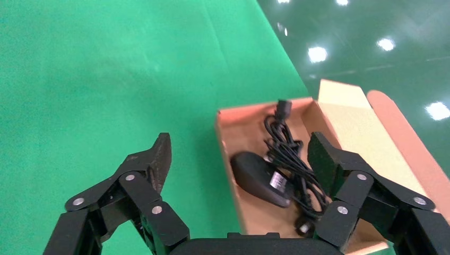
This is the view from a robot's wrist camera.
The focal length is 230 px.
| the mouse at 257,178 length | 10 cm |
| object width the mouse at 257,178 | 5 cm |
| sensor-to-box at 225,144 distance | 37 cm |
